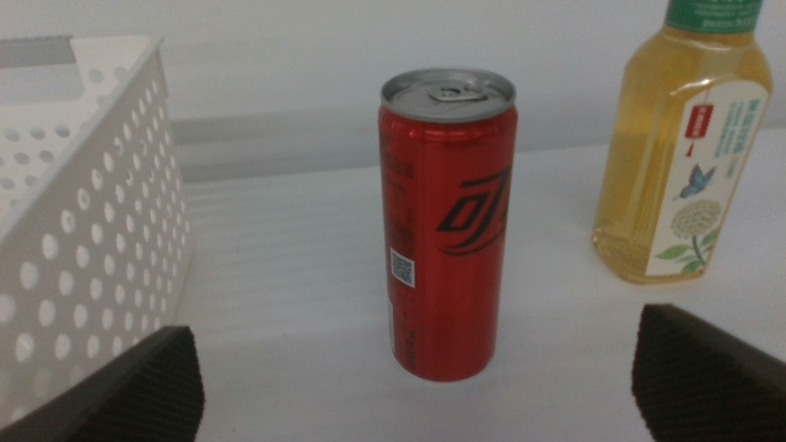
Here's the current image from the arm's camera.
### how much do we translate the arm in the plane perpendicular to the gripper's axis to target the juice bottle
Right: 14.2 cm, up: 0.4 cm.

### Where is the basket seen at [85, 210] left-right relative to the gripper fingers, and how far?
Left: 11.7 cm.

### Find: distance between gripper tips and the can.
11.1 cm.

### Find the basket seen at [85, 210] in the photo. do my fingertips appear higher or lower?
Lower.

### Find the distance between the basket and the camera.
20.5 cm.

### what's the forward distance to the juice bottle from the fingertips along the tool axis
17.6 cm.

